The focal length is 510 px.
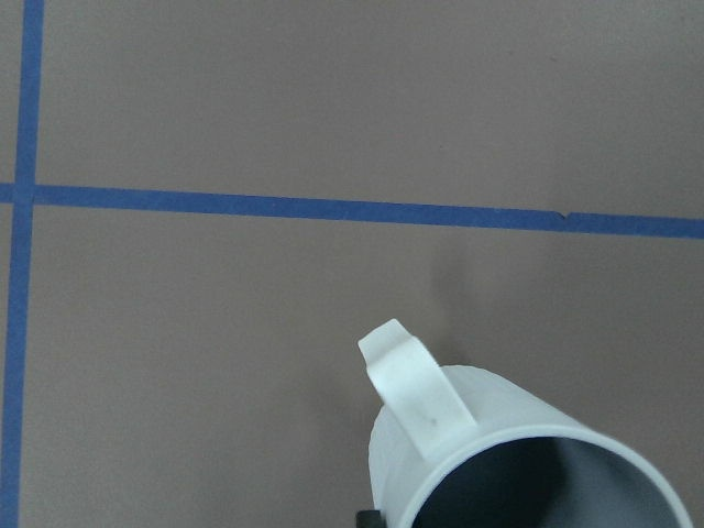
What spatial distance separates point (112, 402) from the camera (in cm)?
25.3

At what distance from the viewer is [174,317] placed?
25.2 cm

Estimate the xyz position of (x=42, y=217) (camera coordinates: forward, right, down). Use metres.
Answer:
(0.252, -0.153, -0.025)

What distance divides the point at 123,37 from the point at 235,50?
0.056m

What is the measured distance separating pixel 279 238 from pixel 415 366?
119mm

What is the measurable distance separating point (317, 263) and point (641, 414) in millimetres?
177

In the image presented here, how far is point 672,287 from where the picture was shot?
253 millimetres

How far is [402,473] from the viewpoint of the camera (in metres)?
0.160

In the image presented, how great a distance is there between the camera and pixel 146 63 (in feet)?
0.827

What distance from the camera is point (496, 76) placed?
25.2cm

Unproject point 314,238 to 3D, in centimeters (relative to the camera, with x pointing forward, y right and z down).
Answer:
(25.2, -1.9, -1.4)

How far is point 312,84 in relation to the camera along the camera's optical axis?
0.252 meters

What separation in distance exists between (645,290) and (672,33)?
5.07 inches

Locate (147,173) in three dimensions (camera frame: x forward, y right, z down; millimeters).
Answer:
(252, -101, -46)

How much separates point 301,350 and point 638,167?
0.189m

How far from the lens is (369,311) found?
0.253 meters

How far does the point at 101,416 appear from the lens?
25.3 cm

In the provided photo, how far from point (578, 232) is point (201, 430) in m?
0.210
